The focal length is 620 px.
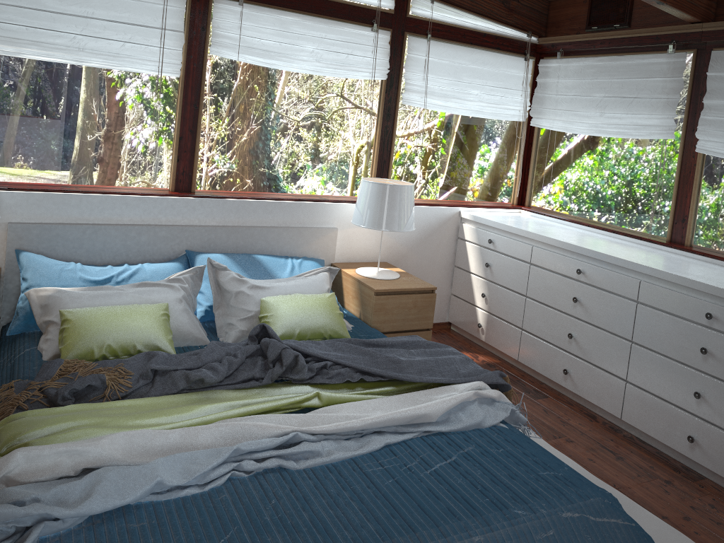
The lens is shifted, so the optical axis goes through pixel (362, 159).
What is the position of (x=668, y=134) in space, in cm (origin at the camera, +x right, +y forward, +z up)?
(188, 378, 15)

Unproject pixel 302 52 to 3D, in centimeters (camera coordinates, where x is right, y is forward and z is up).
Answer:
(-37, 391, 68)

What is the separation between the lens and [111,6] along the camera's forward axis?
3386mm

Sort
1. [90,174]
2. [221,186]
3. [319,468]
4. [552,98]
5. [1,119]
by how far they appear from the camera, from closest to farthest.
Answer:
[319,468], [1,119], [90,174], [221,186], [552,98]

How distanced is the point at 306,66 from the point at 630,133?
84.5 inches

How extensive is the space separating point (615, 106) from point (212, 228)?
273 cm

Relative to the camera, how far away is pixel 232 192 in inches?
151

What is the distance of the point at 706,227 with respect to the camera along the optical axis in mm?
3622

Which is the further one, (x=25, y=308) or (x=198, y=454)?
(x=25, y=308)

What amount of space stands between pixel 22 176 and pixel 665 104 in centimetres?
374

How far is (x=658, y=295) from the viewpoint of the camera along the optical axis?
3.08m

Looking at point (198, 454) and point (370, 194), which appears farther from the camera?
point (370, 194)

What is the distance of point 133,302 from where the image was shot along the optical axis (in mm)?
2913

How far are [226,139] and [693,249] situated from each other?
286cm

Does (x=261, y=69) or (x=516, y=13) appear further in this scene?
(x=516, y=13)

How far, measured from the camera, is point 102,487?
1679 millimetres

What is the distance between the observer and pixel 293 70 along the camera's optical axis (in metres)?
3.91

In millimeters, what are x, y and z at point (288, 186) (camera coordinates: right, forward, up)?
(-476, 4015, -174)

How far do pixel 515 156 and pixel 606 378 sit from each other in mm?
1993

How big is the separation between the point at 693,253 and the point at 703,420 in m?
1.03

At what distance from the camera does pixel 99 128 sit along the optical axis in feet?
11.3

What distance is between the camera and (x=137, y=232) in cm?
343

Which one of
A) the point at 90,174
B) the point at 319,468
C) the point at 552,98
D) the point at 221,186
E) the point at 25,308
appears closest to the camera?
the point at 319,468
